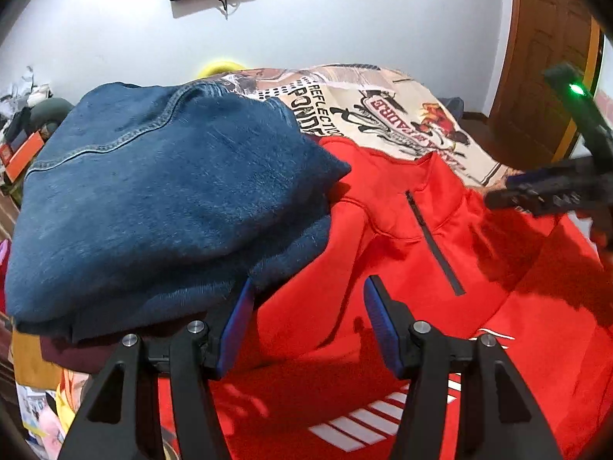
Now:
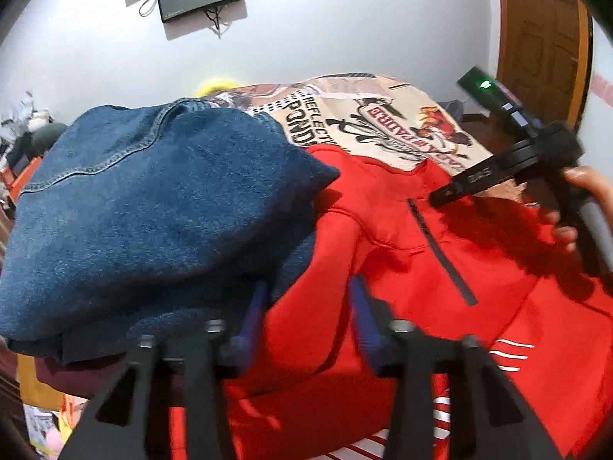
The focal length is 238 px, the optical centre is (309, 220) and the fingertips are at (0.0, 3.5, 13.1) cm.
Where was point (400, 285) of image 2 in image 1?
[396, 272]
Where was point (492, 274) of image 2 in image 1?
[480, 268]
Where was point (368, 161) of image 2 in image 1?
[373, 153]
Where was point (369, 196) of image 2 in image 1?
[374, 187]
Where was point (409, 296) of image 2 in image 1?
[402, 282]
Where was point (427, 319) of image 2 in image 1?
[417, 306]
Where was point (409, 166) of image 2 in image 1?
[409, 160]
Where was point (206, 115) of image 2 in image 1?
[227, 102]
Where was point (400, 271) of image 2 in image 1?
[397, 259]
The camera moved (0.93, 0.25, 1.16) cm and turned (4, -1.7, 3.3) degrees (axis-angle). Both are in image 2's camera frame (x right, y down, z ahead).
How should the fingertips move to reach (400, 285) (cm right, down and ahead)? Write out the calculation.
Same point in image 1: (396, 272)
Lens distortion: small
Corrected for the turn = (396, 272) rotated by (-4, 1.7, -3.3) degrees = (409, 285)
Parallax in x = 409 - 400 = 9 px, too small to triangulate
Depth by eye ≈ 17.4 cm
Right of the camera ≈ 7.3 cm
Down from the camera ≈ 5.2 cm
From the fingertips = (right, down, depth) - fingertips = (7.3, 5.2, 17.4) - (0.0, 3.5, 13.1) = (7.3, 1.7, 4.3) cm
Between the fingers? no
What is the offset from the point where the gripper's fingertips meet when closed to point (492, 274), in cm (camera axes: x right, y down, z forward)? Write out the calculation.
Same point in image 1: (480, 268)
Lens distortion: too large to triangulate
Depth by eye ≈ 16.8 cm
Right of the camera ≈ 17.0 cm
Down from the camera ≈ 5.0 cm
From the fingertips = (right, down, depth) - fingertips = (17.0, 5.0, 16.8) - (0.0, 3.5, 13.1) = (17.0, 1.5, 3.7) cm
Between the fingers? no
